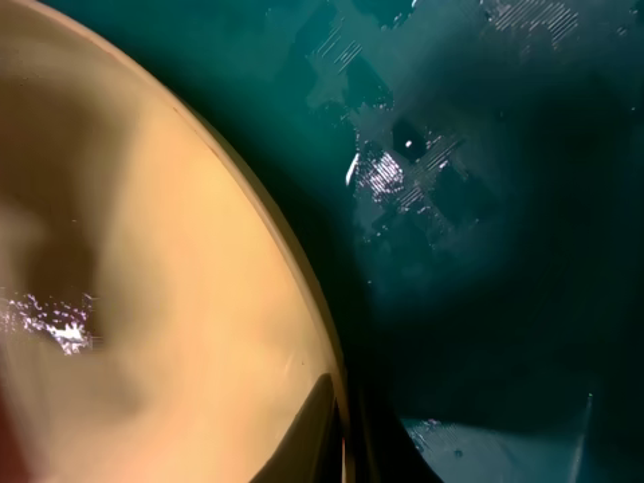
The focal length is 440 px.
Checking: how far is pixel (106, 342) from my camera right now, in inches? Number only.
4.9

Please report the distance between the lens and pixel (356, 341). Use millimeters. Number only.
95

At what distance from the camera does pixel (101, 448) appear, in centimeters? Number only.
13.5

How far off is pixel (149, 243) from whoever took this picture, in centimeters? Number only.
11.0

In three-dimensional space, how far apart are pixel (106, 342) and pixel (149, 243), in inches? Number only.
1.4

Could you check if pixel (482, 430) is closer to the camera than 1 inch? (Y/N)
N.

